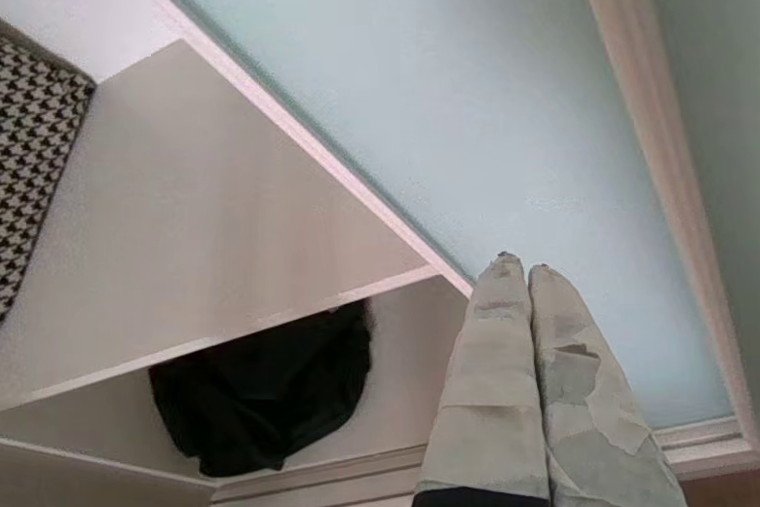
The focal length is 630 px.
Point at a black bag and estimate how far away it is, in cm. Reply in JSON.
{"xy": [256, 395], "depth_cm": 101.3}
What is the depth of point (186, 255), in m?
0.671
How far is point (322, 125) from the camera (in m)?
0.304
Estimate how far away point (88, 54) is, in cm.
86.1
